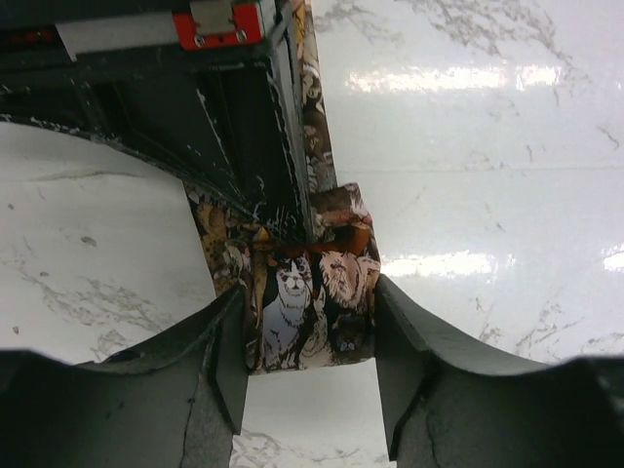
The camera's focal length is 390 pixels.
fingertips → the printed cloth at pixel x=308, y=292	14 mm
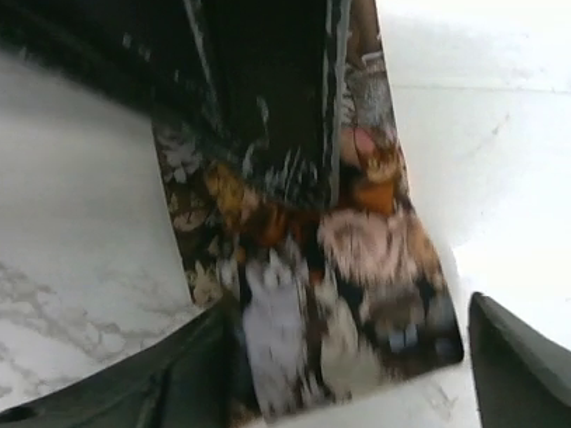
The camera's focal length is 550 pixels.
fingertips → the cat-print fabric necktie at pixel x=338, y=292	29 mm
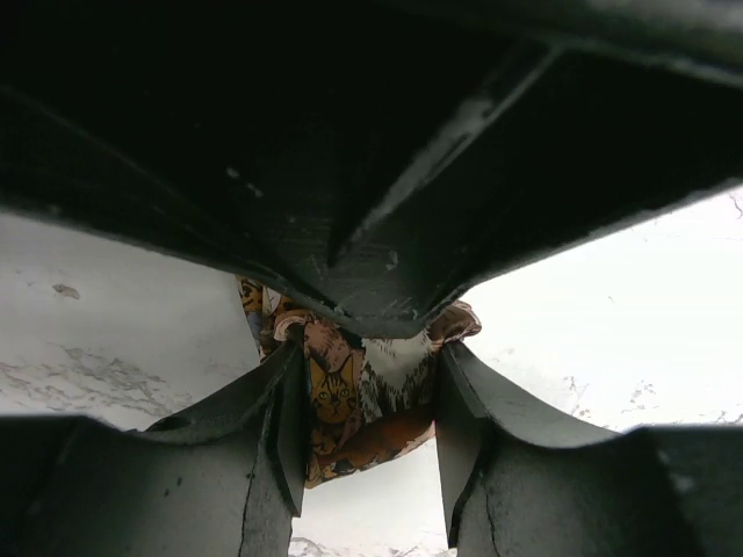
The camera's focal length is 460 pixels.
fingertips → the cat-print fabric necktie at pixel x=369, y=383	33 mm
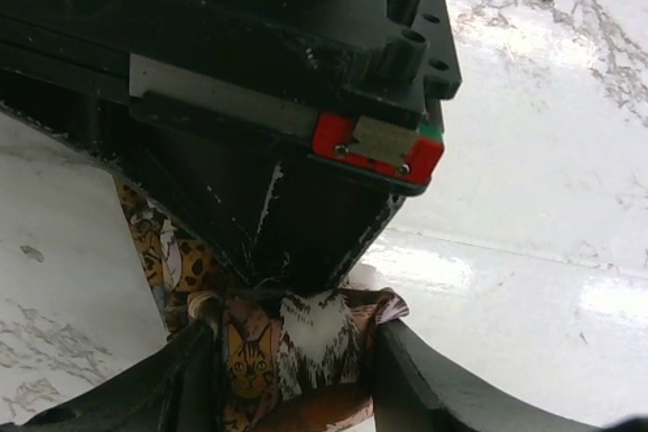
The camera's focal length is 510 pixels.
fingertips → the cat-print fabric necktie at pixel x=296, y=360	30 mm
